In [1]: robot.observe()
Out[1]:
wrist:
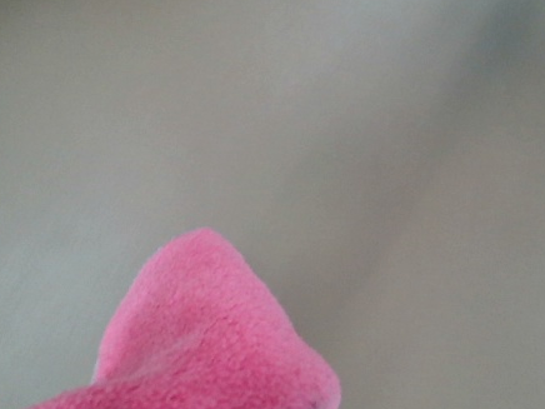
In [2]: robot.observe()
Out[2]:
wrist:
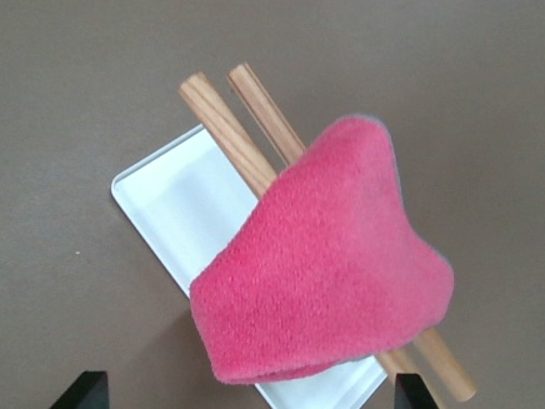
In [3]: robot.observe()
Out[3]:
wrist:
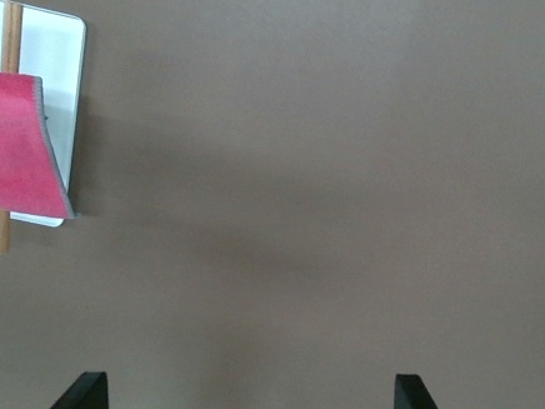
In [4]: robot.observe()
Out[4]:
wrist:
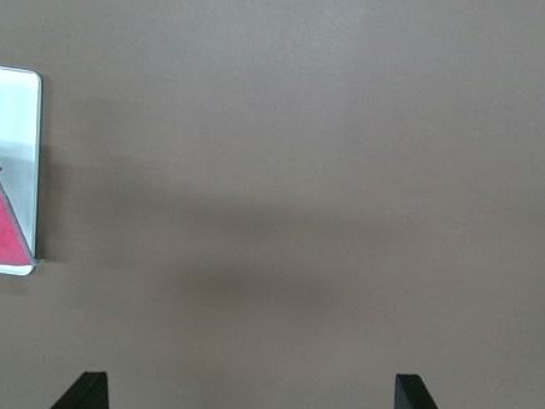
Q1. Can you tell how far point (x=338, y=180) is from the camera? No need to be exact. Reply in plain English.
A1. From where the picture was taken, point (x=338, y=180) is about 57 cm away.

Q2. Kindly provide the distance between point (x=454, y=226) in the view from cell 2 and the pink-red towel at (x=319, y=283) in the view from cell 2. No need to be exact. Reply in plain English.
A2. Taking depth into account, point (x=454, y=226) in the view from cell 2 and the pink-red towel at (x=319, y=283) in the view from cell 2 are 27 cm apart.

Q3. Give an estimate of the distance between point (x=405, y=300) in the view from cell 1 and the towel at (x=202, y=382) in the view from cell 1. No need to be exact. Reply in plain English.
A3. The towel at (x=202, y=382) in the view from cell 1 lies at a distance from point (x=405, y=300) in the view from cell 1 of about 39 cm.

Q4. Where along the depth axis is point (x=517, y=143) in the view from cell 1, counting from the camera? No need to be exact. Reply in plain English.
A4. Relative to the camera, point (x=517, y=143) in the view from cell 1 sits at a depth of 57 cm.

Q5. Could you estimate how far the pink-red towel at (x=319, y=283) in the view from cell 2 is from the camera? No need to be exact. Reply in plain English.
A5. By my estimate, the pink-red towel at (x=319, y=283) in the view from cell 2 is 21 cm from the camera.

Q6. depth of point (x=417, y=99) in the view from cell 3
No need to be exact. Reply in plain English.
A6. The depth at point (x=417, y=99) in the view from cell 3 is 54 cm.

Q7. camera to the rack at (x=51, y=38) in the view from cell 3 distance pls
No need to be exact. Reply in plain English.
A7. The picture puts the rack at (x=51, y=38) in the view from cell 3 at a depth of 52 cm.

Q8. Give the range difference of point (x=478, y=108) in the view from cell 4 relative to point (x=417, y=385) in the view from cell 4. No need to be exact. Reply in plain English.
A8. The front-to-back separation from point (x=417, y=385) in the view from cell 4 back to point (x=478, y=108) in the view from cell 4 is 40 cm.

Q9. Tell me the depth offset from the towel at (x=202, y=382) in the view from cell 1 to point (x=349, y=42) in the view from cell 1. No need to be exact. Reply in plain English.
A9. The distance from the camera to point (x=349, y=42) in the view from cell 1 exceeds that to the towel at (x=202, y=382) in the view from cell 1 by 42 cm.

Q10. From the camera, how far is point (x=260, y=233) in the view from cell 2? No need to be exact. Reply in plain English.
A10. In camera coordinates, point (x=260, y=233) in the view from cell 2 has a depth of 21 cm.

